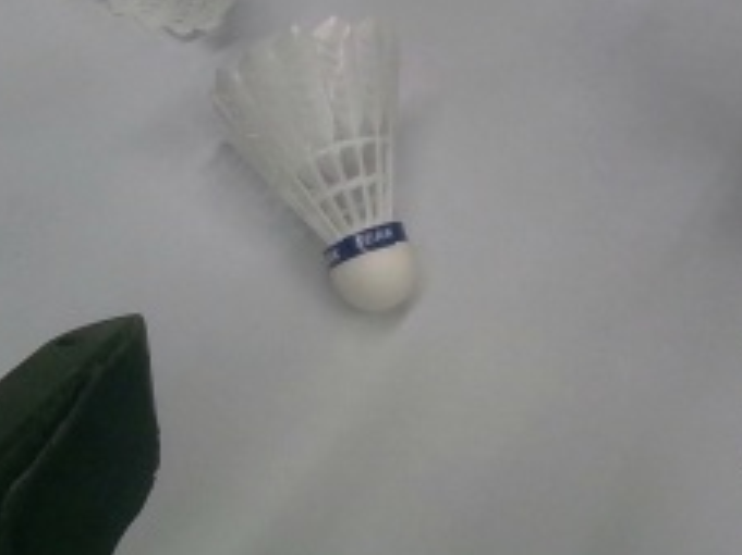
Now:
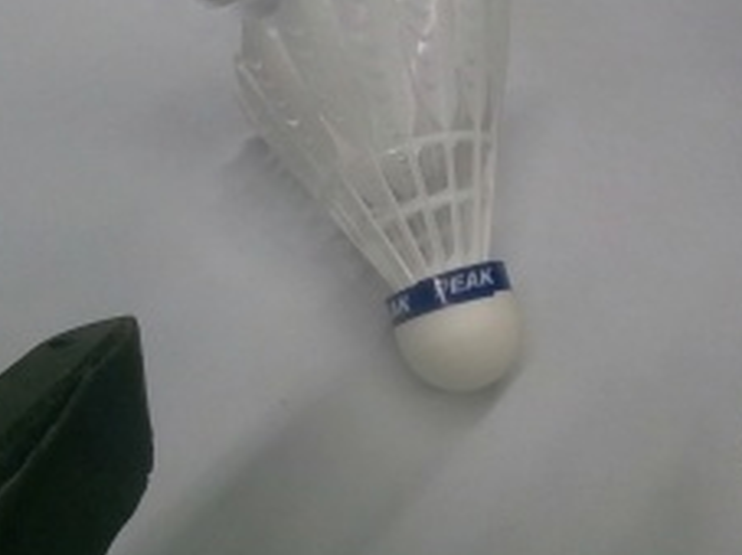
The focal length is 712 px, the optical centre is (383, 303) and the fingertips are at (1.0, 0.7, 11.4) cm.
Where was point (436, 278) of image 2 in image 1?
[356, 235]
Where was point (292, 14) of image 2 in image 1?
[248, 64]
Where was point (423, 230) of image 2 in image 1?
[345, 204]
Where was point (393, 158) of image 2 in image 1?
[323, 156]
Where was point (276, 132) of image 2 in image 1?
[241, 141]
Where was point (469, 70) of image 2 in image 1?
[369, 96]
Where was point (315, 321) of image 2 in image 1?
[274, 270]
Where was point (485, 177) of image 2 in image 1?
[385, 166]
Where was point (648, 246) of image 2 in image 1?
[513, 206]
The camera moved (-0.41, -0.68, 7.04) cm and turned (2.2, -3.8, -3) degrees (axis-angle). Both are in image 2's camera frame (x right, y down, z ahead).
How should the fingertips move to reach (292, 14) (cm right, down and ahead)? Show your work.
Same point in image 1: (248, 64)
Lens distortion: small
With the camera's turn undone = (248, 64) rotated by (-2.2, 3.8, 3) degrees = (309, 91)
Parallax in y = 91 - 14 = 77 px
Pixels from centre = 91 - 303 = -212 px
Depth = (focal length · move down - pixels from centre · move ahead) / parallax = (712 · (-0.68) - (-212) · 7.04) / 77 = (-484.16 - (-1492.48)) / 77 = 1008.32 / 77 = 13.1 cm
Right of the camera = (x - centre x) · depth / focal length = (292 - 383) · 13.1 / 712 = -1.7 cm
Down from the camera = (y - centre y) · depth / focal length = (14 - 303) · 13.1 / 712 = -5.3 cm
From the fingertips = (right, down, depth) - fingertips = (-1.7, -5.3, 13.1) - (1.0, 0.7, 11.4) = (-2.7, -6.0, 1.7) cm
Would the fingertips close on that exact spot? no
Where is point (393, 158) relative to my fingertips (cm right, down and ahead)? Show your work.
Same point in image 1: (323, 156)
Lens distortion: small
With the camera's turn undone = (323, 156) rotated by (-2.2, 3.8, 3) degrees = (378, 183)
Parallax in y = 183 - 158 = 25 px
Pixels from centre = 183 - 303 = -120 px
Depth = (focal length · move down - pixels from centre · move ahead) / parallax = (712 · (-0.68) - (-120) · 7.04) / 25 = (-484.16 - (-844.8)) / 25 = 360.64 / 25 = 14.4 cm
Right of the camera = (x - centre x) · depth / focal length = (393 - 383) · 14.4 / 712 = 0.2 cm
Down from the camera = (y - centre y) · depth / focal length = (158 - 303) · 14.4 / 712 = -2.9 cm
From the fingertips = (right, down, depth) - fingertips = (0.2, -2.9, 14.4) - (1.0, 0.7, 11.4) = (-0.8, -3.6, 3.0) cm
Would the fingertips close on that exact spot? no
